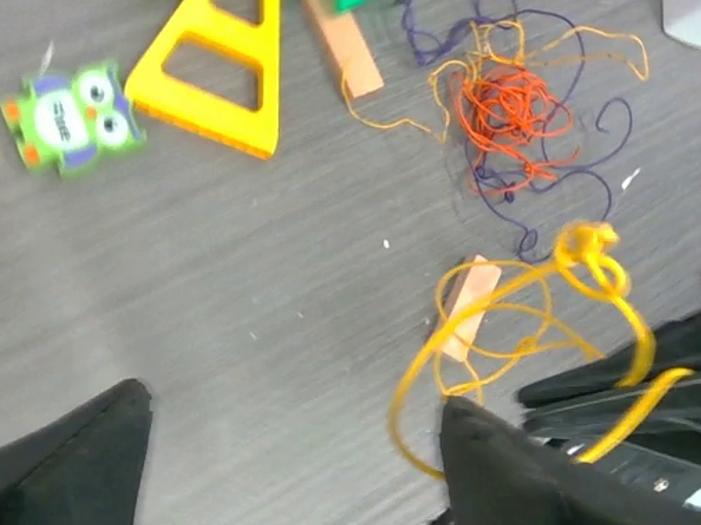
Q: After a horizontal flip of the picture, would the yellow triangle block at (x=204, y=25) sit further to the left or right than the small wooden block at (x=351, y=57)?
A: Right
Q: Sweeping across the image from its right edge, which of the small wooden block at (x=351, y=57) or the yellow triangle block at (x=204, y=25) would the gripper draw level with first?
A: The small wooden block
